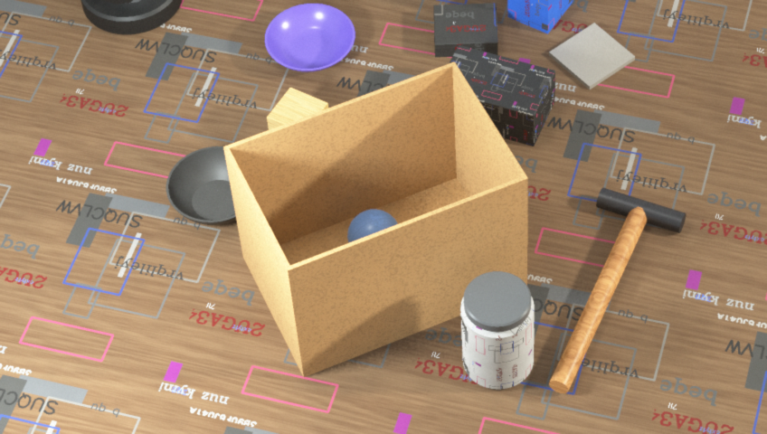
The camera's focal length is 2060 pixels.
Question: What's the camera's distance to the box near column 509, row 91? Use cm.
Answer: about 267 cm

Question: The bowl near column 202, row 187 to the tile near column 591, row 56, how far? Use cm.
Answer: about 55 cm

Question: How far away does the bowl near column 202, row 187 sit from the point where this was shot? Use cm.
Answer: about 267 cm

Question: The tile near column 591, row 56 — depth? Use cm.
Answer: about 277 cm

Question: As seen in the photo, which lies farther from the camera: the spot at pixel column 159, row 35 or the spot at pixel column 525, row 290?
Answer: the spot at pixel column 159, row 35

